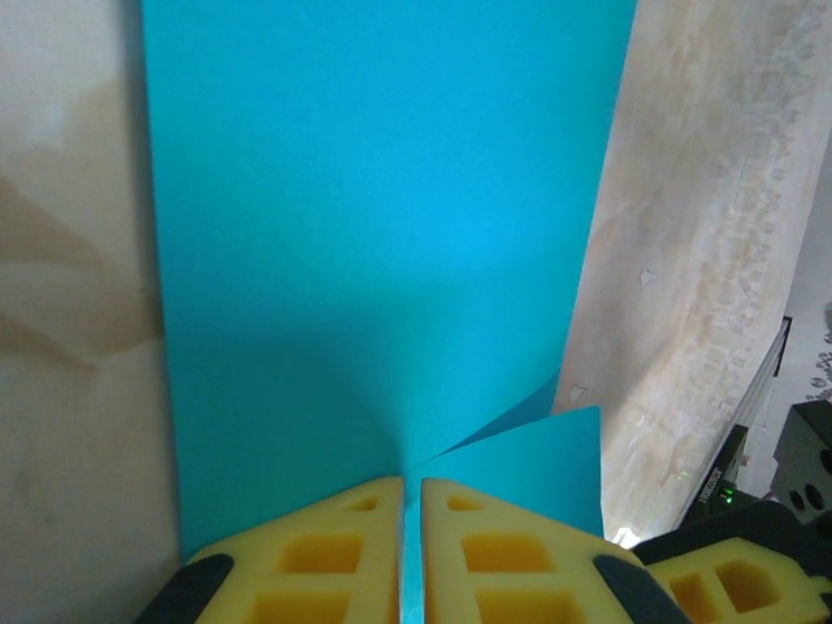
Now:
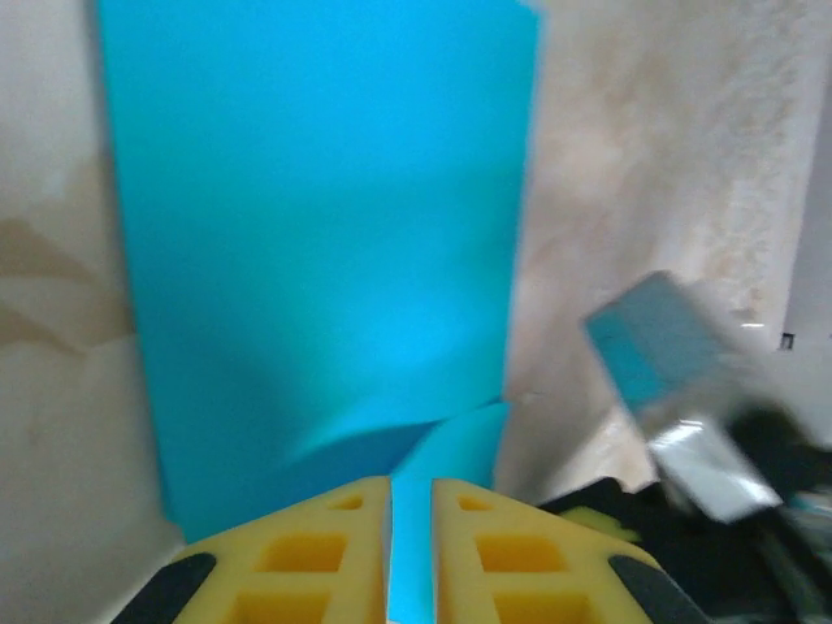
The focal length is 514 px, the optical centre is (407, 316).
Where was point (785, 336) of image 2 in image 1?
[785, 319]
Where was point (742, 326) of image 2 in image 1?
moved
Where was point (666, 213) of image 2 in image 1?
[710, 192]
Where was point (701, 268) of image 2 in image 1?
[728, 256]
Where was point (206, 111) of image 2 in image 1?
[259, 31]
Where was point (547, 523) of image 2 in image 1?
on the gripper
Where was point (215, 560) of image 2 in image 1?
on the gripper
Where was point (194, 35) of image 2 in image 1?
out of view
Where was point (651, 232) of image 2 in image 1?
[696, 212]
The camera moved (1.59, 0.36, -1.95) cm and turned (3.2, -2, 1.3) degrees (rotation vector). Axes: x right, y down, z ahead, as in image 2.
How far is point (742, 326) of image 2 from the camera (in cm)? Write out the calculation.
In image 1: it moved, so can't triangulate
Depth by eye ≈ 9.5 cm
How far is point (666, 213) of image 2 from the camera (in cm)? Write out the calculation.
In image 1: (710, 192)
Lens distortion: small
With the camera's turn undone = (710, 192) rotated by (-3.2, 2, -1.3) degrees = (728, 213)
Shift in x = 728 − 666 = 62 px
Pixels from centre = 728 − 407 = 321 px
Depth = (focal length × move right − pixels from centre × move ahead) ÷ shift = (514 × 1.59 − 321 × (-1.95)) ÷ 62 = (817.26 − (-625.95)) ÷ 62 = 1443.21 ÷ 62 = 23.3 cm
